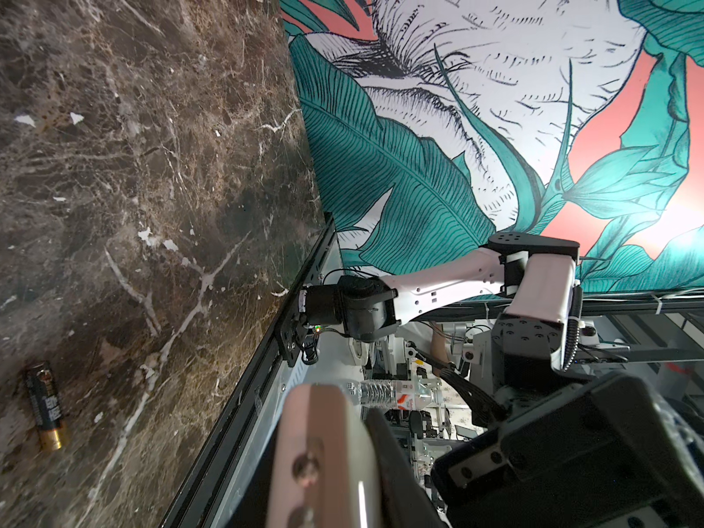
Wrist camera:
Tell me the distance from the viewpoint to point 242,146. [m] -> 0.355 metres
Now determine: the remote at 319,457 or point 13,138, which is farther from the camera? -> point 13,138
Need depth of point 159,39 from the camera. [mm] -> 236 millimetres
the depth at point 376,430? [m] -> 0.081 metres
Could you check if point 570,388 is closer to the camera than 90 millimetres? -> no
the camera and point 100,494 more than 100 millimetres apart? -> yes
